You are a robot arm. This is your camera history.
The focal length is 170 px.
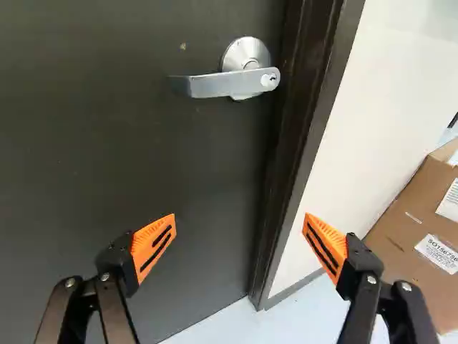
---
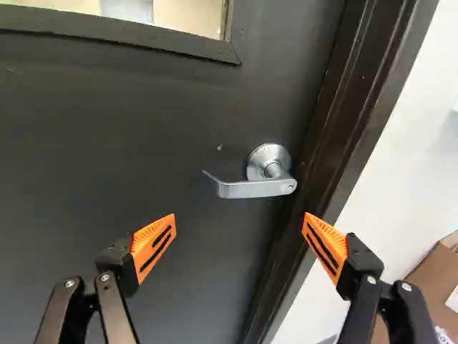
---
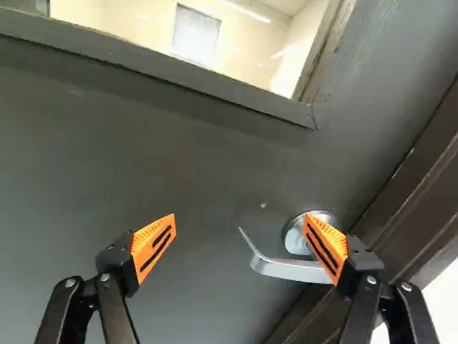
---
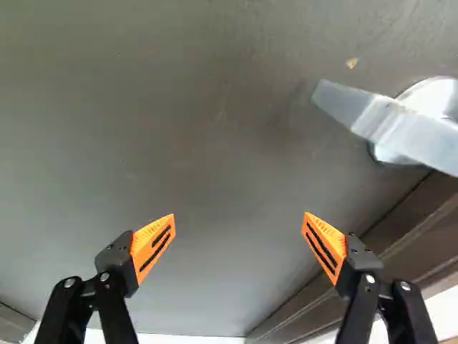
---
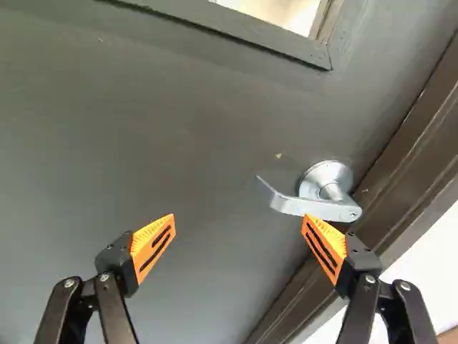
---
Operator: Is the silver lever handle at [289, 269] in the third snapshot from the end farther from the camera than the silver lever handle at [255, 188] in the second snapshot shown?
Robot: no
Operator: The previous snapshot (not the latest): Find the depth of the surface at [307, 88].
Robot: 13.4 cm
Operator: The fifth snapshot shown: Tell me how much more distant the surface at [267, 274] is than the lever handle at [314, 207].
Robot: 17.8 cm
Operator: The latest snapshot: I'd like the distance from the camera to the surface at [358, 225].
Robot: 26.8 cm
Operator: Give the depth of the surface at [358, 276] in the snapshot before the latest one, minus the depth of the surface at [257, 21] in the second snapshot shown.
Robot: -9.0 cm
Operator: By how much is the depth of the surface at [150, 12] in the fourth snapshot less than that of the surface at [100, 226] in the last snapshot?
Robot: 16.4 cm
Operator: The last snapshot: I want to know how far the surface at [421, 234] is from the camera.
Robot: 21.9 cm
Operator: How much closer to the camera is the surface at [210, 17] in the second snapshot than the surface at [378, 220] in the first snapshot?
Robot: 67.4 cm
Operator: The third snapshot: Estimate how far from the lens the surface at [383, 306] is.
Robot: 10.2 cm
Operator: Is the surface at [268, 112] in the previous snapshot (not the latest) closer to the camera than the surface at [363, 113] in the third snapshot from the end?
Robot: yes
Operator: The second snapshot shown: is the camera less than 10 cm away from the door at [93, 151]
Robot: no
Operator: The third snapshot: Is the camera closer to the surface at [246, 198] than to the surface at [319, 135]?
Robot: no
